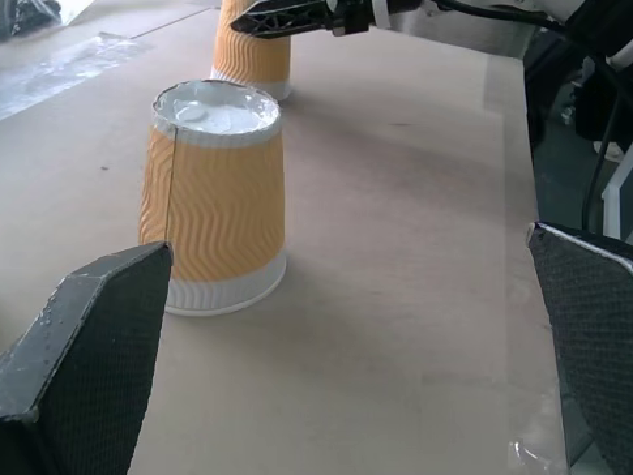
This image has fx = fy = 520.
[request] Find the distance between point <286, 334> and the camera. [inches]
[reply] Estimated at 9.0in.
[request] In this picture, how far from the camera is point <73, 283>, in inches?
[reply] It's roughly 2.8in from the lens.
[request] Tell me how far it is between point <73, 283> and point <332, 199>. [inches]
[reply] Best guess: 10.2in.
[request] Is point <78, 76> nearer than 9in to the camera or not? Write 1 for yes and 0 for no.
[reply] 0
